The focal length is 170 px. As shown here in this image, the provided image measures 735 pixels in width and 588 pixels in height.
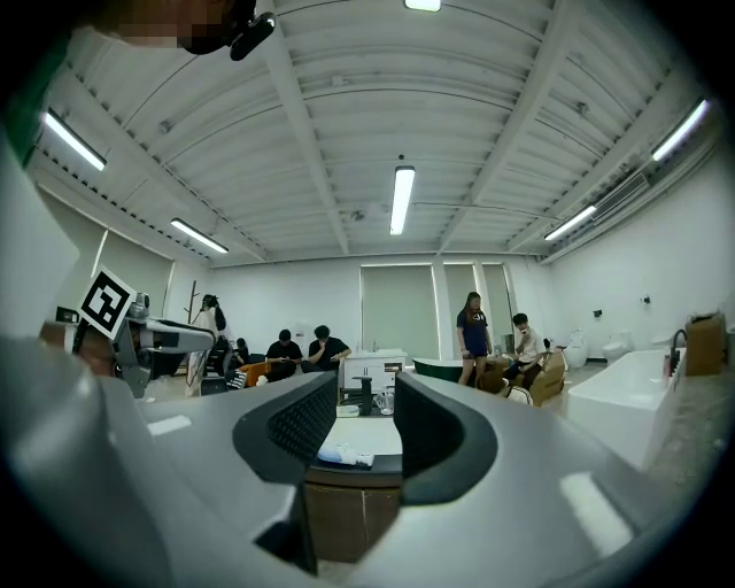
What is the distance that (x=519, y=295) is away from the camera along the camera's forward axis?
122.29 inches

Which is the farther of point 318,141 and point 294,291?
point 294,291

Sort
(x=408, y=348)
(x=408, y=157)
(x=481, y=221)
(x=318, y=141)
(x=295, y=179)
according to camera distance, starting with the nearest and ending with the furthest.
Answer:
(x=318, y=141), (x=408, y=157), (x=295, y=179), (x=481, y=221), (x=408, y=348)

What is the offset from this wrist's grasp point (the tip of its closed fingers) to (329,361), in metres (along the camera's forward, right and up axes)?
(2.302, -0.508, -1.018)

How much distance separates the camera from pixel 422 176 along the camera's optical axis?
1.782 m

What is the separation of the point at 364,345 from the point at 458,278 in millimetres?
2384

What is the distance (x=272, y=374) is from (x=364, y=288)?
2228mm

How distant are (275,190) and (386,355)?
2.847 meters

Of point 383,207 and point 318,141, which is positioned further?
point 383,207

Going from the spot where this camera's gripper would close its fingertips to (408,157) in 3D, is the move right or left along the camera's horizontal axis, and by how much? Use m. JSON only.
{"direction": "right", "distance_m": 0.467}

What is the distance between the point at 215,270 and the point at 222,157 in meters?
3.481

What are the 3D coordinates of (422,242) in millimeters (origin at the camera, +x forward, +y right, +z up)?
(3326, 1152, 900)

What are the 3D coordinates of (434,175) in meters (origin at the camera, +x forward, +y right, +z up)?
(1.749, 0.822, 1.318)

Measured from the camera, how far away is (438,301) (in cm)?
328.8

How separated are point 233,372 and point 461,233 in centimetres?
484.1

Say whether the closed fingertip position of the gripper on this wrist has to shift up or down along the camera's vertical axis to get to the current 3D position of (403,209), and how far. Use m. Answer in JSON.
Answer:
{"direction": "up", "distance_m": 0.973}

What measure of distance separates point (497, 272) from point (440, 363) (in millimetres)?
2550

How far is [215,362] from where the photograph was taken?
131.0cm

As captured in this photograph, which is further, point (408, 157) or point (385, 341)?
point (385, 341)

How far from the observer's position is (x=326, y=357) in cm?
242.6

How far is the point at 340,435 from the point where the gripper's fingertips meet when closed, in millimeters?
757

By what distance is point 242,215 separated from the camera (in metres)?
2.254

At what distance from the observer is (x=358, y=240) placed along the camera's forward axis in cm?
324.7

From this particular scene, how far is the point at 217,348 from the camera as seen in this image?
130.3 centimetres

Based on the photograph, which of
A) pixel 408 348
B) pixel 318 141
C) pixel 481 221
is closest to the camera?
pixel 318 141

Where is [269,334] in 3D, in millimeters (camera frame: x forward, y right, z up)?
(3273, -1956, -967)

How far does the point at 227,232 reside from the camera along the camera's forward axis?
2381 millimetres
